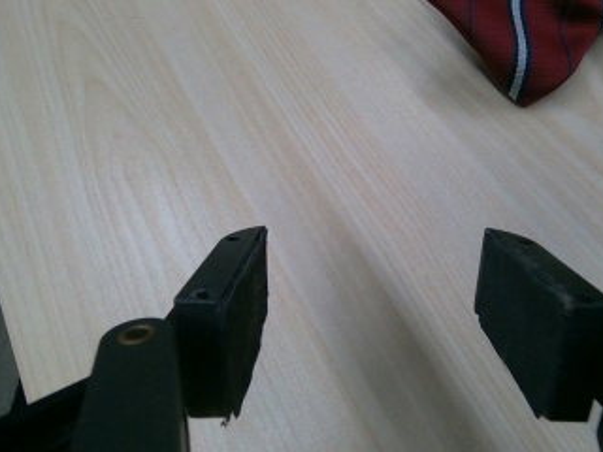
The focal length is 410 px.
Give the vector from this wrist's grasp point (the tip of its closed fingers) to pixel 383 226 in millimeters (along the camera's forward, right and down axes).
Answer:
(41, 13, -6)

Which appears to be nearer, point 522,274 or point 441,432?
point 522,274

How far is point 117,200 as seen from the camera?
0.585ft

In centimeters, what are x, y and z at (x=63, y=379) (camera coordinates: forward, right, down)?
(15.9, -8.8, 5.7)

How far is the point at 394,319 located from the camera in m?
0.142

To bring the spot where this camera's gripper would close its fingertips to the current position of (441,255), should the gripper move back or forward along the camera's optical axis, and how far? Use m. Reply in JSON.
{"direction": "forward", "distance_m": 0.033}

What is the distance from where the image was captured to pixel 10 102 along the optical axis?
20.7 centimetres

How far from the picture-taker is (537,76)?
0.145m

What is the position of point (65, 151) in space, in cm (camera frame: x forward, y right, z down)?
(19.2, -10.6, -3.3)

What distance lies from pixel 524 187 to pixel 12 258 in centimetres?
20.8

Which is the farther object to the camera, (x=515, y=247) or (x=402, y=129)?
(x=402, y=129)

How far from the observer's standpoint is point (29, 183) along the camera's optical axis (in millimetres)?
190

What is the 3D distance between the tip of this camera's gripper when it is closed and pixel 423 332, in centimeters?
4.7

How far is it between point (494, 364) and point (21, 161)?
21.5 centimetres

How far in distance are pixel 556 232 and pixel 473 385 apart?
61mm

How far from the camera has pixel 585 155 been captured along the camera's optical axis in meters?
0.145

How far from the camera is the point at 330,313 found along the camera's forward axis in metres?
0.147

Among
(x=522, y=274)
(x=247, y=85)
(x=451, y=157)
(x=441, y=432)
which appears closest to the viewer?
(x=522, y=274)

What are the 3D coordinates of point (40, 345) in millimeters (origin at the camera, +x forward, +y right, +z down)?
(165, -100, 46)

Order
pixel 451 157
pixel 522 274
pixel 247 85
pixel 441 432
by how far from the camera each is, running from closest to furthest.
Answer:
pixel 522 274, pixel 441 432, pixel 451 157, pixel 247 85

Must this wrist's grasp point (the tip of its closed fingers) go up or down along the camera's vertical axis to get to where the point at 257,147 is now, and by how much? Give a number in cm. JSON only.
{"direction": "up", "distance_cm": 3.9}

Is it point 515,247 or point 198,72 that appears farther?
point 198,72

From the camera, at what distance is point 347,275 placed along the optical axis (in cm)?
15.0

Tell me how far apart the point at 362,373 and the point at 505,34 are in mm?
131

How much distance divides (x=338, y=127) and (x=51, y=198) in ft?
0.418

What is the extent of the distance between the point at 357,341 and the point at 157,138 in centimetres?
12.1

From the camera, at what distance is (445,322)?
138 millimetres
